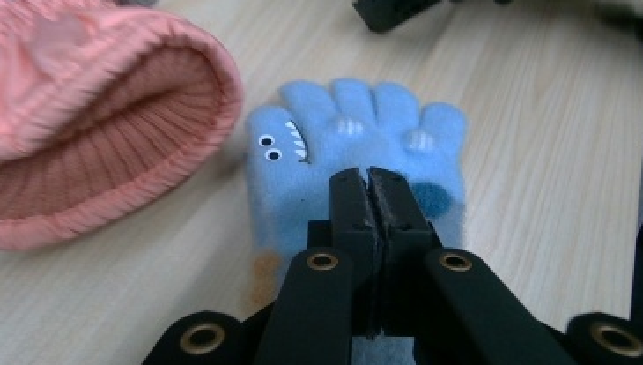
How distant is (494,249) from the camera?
0.546 feet

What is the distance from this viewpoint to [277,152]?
12.9cm

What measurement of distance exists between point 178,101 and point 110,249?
0.190 feet

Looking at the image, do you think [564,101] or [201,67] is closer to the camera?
[201,67]

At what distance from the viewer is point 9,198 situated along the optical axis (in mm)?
111

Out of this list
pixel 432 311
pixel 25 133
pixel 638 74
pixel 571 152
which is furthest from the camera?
pixel 638 74

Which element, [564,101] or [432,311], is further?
[564,101]

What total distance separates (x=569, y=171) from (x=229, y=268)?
0.574 feet

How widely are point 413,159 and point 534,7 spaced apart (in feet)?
0.641

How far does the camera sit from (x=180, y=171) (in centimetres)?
14.0

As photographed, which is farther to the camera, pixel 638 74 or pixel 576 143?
pixel 638 74

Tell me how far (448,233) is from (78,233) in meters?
0.119

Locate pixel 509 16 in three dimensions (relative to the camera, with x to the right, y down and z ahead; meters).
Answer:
(0.121, -0.106, 0.239)

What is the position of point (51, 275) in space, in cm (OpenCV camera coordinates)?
(-9.1, 3.1, 13.1)

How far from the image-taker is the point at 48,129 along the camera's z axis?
99 millimetres

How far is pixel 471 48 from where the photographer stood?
0.718 feet

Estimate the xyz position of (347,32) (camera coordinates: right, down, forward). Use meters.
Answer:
(0.014, -0.081, 0.206)

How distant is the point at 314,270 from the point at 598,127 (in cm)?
21.8

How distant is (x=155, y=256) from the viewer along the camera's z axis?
0.140 meters

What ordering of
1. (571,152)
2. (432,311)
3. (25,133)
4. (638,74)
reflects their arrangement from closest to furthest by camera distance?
1. (432,311)
2. (25,133)
3. (571,152)
4. (638,74)

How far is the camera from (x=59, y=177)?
11.8 cm

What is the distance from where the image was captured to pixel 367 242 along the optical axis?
0.080 m

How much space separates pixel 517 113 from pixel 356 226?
165 mm
